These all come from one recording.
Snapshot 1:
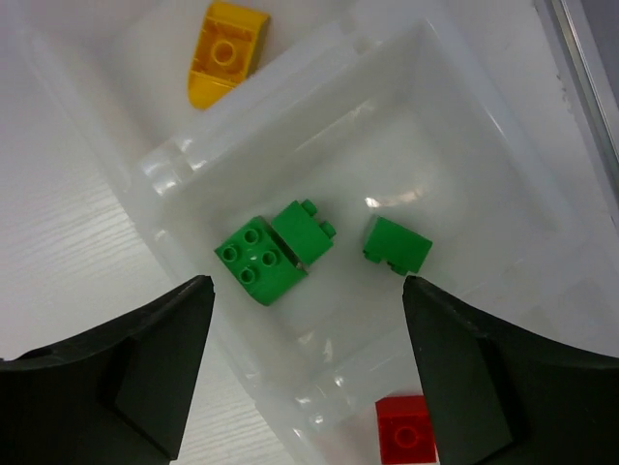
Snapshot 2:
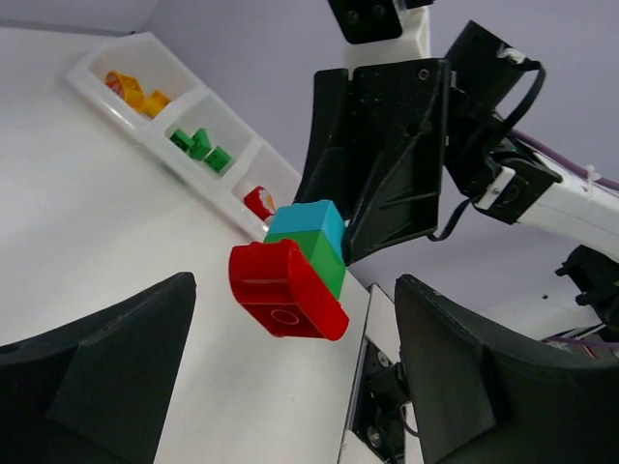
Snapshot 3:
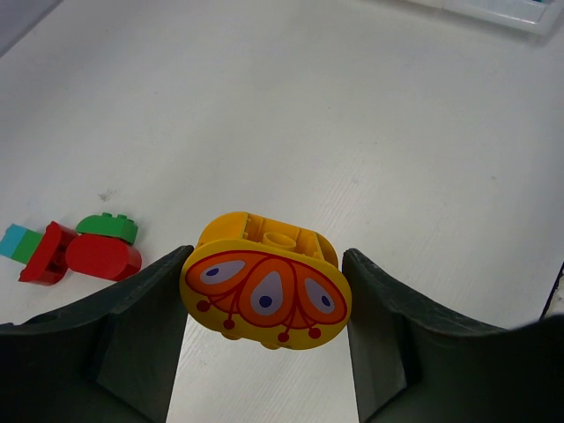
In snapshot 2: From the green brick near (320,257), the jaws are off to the left as seen in the photo.
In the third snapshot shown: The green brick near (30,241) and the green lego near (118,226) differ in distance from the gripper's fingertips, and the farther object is the green brick.
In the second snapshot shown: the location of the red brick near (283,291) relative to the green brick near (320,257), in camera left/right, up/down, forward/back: 1.5 centimetres left, 1.2 centimetres down and 1.9 centimetres back
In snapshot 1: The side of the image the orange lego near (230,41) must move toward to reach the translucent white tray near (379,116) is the right.
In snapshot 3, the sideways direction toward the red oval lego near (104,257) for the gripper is left.
